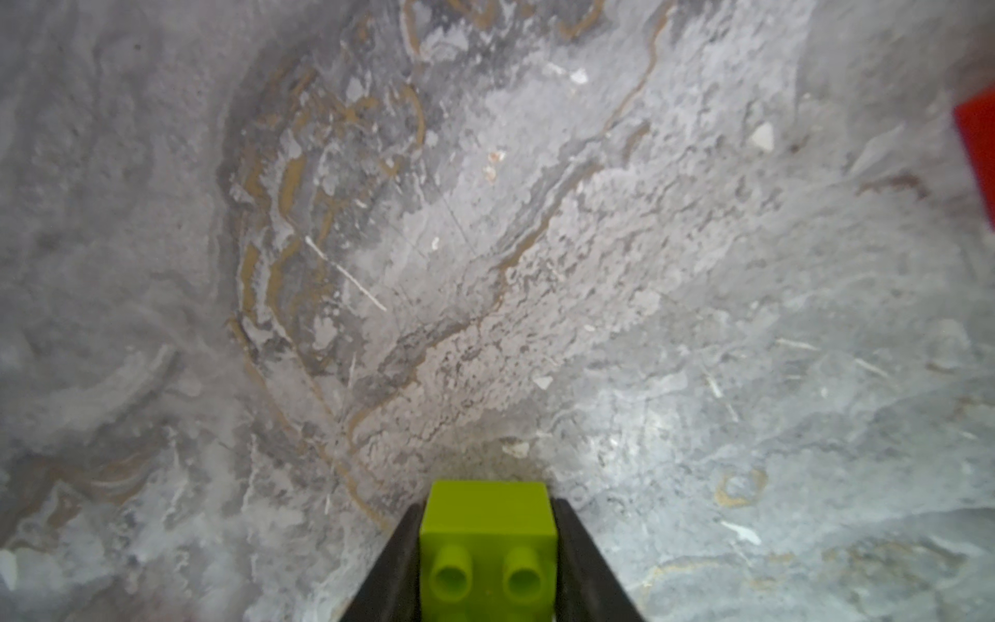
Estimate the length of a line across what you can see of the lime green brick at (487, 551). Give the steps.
Physical size ≈ 3.0 cm
Edges: (420, 551), (555, 551)
Size in the image = 555 - 420 = 135 px
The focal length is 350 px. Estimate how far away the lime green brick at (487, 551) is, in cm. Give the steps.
Depth = focal length × physical size / size in the image = 350 × 3.0 / 135 = 7.8 cm
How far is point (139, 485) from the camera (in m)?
0.098
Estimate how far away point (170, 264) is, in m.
0.088
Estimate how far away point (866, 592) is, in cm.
10.1
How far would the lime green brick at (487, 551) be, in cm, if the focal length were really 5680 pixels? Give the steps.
Depth = focal length × physical size / size in the image = 5680 × 3.0 / 135 = 126.2 cm
